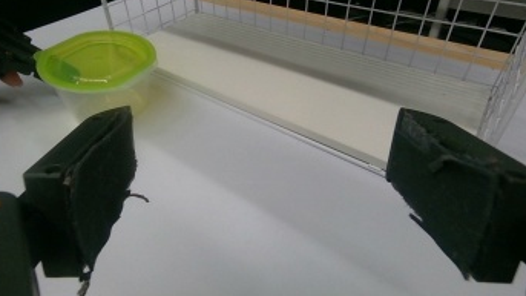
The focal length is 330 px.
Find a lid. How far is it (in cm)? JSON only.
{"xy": [98, 60], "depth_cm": 35.3}
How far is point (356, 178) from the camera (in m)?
0.26
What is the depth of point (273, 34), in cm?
43.9
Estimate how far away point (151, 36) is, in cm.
45.9
